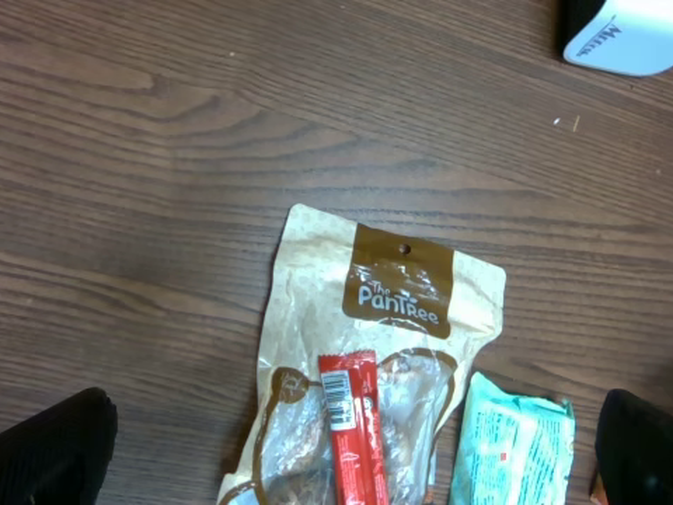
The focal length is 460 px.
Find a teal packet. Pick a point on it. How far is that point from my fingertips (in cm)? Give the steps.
Where the fingertips would meet: pixel (347, 415), depth ≈ 9.5 cm
Teal packet: pixel (515, 446), depth ≈ 28.8 cm
Forward = object depth − fingertip depth = 28.8 − 9.5 = 19.3 cm
Right of the fingertips ≈ 10.5 cm
Down from the fingertips ≈ 8.9 cm
Distance = √(forward² + right² + down²) = √(19.3² + 10.5² + 8.9²) = 23.7 cm
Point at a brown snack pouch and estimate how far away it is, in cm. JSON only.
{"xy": [379, 292], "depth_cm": 27.3}
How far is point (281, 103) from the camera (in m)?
0.288
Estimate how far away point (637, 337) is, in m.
0.344
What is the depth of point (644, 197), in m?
0.349
